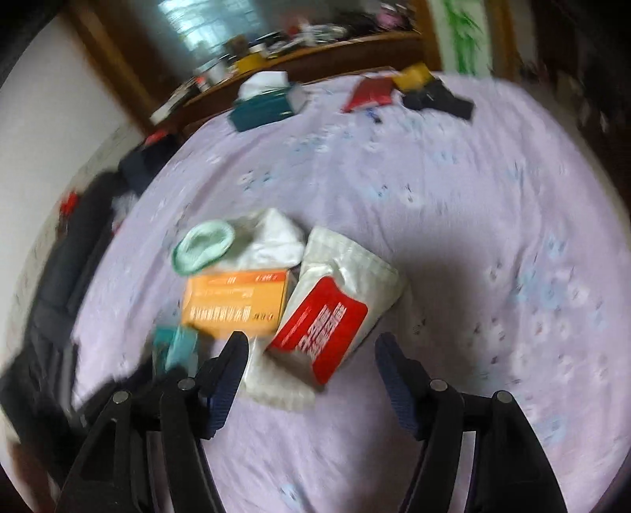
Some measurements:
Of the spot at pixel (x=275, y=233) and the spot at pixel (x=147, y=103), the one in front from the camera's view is the spot at pixel (x=275, y=233).
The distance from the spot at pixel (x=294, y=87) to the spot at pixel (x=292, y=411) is 19 inches.
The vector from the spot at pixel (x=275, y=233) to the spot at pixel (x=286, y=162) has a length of 7 inches.
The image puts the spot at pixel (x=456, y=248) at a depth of 6 inches.
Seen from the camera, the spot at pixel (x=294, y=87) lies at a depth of 14 inches.
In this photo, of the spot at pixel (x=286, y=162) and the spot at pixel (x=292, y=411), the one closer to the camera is the spot at pixel (x=292, y=411).
